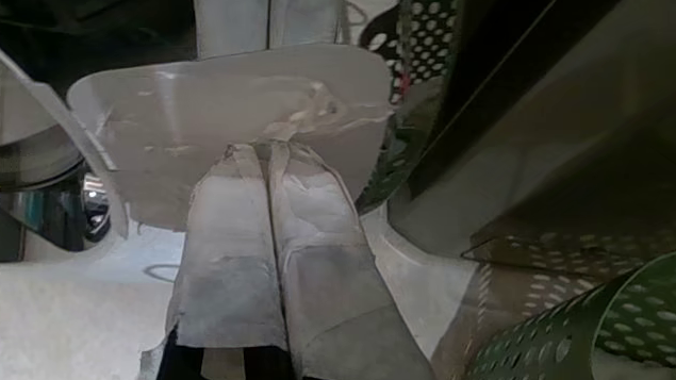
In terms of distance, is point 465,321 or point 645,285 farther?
point 465,321

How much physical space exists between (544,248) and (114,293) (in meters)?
0.422

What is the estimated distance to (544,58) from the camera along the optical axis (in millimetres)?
365

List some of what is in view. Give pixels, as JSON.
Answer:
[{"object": "white handle plate", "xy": [232, 115]}]

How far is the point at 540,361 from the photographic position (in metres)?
0.510

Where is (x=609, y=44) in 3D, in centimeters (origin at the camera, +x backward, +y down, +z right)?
(-33.5, -6.5, 11.7)

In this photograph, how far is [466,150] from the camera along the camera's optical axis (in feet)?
1.606

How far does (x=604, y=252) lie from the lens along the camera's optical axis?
659 millimetres

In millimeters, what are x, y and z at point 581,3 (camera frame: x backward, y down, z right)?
(-325, -81, 102)

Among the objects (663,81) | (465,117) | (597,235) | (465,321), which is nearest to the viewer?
(663,81)

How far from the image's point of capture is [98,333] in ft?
2.278

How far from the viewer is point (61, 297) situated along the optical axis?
698mm

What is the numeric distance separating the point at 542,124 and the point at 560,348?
153 millimetres

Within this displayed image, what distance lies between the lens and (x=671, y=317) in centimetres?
56.2

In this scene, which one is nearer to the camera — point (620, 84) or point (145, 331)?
point (620, 84)

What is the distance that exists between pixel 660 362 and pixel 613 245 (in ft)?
0.352

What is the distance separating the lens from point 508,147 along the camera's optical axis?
46.2 cm

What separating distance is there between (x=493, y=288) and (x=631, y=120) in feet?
1.282
